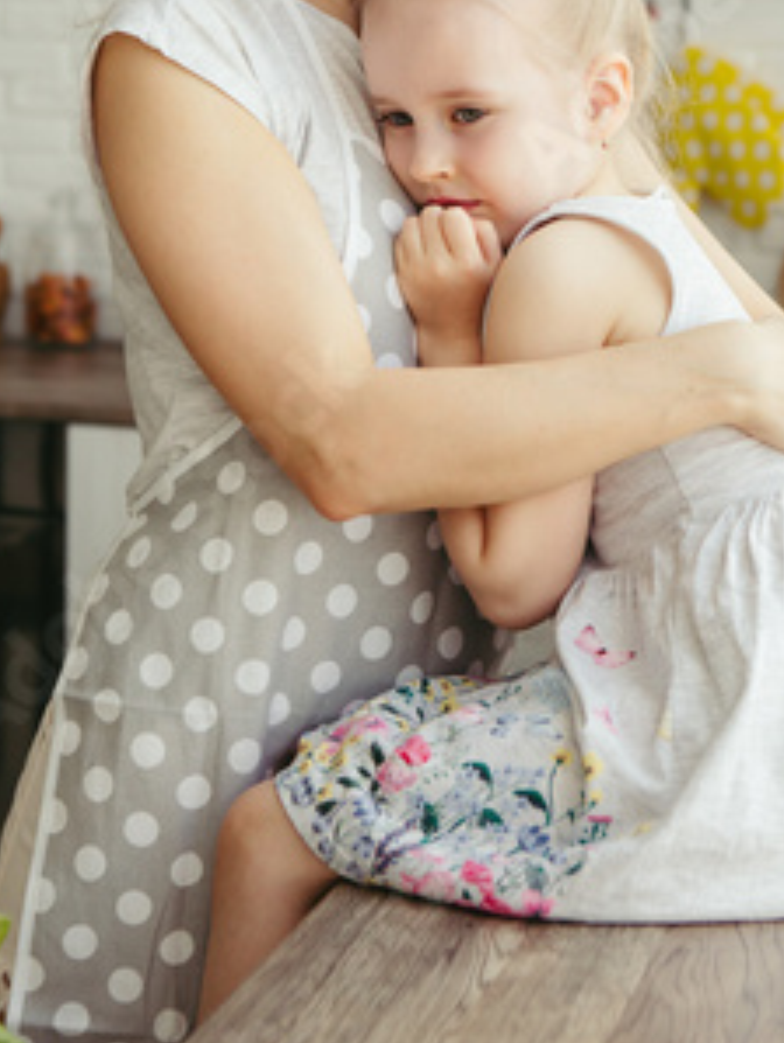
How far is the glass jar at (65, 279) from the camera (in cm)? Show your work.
Endpoints: (61, 192), (60, 348)
Real size ≈ 28.8 cm
Size in the image = sqrt((61 - 60)^2 + (348 - 192)^2) = 156 px
Focal length ≈ 2030 px
Depth = focal length * real size / size in the image = 2030 * 28.8 / 156 = 374.8 cm
